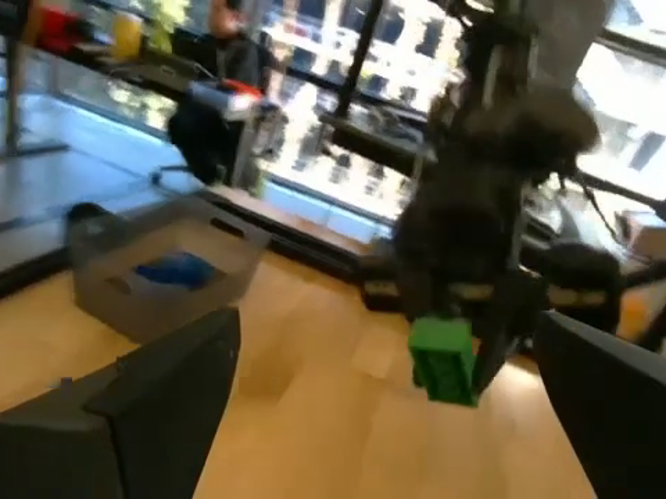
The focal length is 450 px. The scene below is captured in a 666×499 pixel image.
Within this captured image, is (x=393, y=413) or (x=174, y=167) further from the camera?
(x=174, y=167)

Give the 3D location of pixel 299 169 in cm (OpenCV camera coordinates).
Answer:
(-26.8, -63.2, 357.5)

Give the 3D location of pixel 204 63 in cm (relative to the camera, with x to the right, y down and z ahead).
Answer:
(-61.8, -89.9, 217.2)

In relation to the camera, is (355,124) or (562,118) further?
(355,124)

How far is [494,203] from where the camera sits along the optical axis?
314mm

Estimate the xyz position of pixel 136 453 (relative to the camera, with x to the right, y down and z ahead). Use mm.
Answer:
(-28, 29, 64)

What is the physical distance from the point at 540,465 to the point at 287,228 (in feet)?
1.687

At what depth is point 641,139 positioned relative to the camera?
312.1cm

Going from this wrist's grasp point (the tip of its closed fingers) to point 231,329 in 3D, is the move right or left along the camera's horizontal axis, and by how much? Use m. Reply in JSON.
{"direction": "left", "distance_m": 0.035}

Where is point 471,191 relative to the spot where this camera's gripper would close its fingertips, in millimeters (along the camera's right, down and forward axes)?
(88, -62, 215)

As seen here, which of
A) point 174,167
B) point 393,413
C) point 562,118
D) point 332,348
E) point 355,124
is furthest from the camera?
point 174,167

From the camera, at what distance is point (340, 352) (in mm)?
560

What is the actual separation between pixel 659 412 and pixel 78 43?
250.1cm

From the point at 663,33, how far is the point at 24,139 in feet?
14.241

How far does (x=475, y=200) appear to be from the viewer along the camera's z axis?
0.316m

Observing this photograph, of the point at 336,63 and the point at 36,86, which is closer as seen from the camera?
the point at 336,63

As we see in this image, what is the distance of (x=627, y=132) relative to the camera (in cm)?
313.7

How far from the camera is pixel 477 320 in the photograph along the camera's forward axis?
0.324 metres

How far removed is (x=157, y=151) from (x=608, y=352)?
3.919 meters

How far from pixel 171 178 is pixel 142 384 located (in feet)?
10.900

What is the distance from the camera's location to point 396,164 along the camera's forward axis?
1.141 m

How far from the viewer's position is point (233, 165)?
2.417 metres

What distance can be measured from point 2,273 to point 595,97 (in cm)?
363.0

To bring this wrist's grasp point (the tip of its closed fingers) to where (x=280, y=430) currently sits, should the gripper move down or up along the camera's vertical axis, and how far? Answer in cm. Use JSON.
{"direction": "down", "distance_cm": 15.1}

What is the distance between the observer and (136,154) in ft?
11.305

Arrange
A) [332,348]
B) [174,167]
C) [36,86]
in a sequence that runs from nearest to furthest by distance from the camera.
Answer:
1. [332,348]
2. [174,167]
3. [36,86]

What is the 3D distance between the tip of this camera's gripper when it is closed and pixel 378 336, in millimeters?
520
